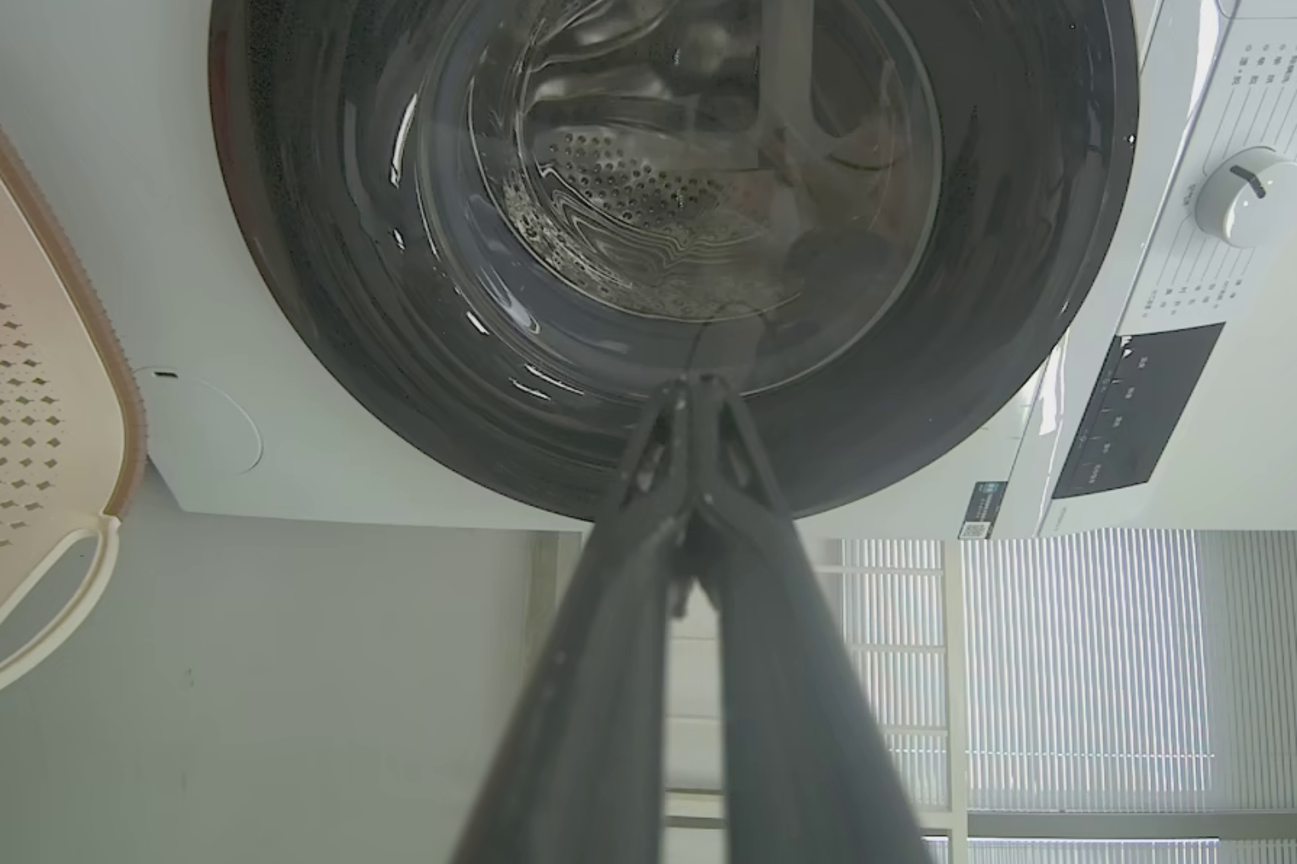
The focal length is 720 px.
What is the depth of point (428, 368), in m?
0.475
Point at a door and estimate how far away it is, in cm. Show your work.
Pixel: (334, 292)
Endpoints: (226, 187), (1126, 187)
Size in the image = 1126 − 226 = 900 px
Physical size ≈ 50.3 cm
Distance = focal length × physical size ÷ size in the image = 720 × 50.3 ÷ 900 = 40.2 cm
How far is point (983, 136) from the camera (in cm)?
38.9
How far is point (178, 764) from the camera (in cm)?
66.7
